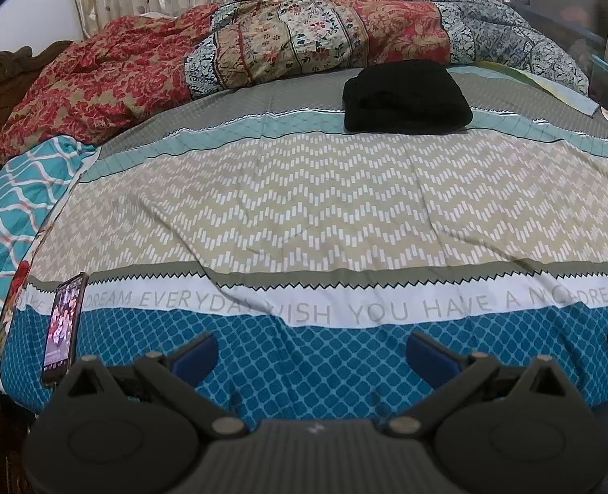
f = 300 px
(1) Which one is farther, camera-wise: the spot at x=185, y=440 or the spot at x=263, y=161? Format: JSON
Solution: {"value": "spot at x=263, y=161"}
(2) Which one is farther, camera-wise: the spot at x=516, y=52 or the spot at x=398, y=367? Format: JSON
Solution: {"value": "spot at x=516, y=52"}
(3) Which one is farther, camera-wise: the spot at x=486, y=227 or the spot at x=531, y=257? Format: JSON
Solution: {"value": "spot at x=486, y=227"}
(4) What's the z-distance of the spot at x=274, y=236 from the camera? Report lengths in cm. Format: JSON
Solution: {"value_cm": 32.3}
